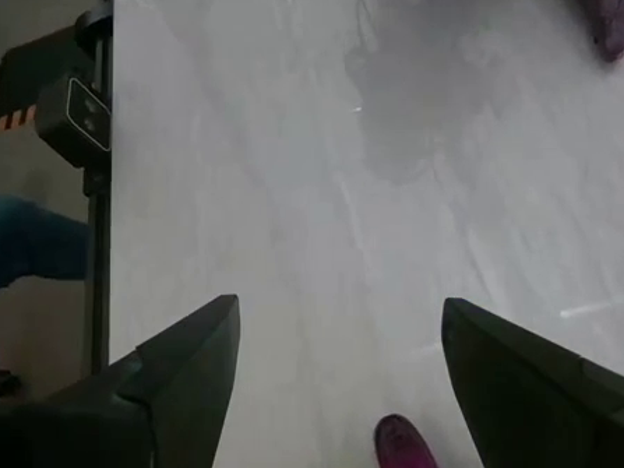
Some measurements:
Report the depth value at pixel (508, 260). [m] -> About 0.237 metres.
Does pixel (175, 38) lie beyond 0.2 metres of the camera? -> Yes.
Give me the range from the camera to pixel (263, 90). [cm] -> About 32.7 centimetres.
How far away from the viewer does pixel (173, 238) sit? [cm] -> About 28.3 centimetres.
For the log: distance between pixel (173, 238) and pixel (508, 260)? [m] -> About 0.195 metres.
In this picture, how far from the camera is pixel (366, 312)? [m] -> About 0.238 metres.
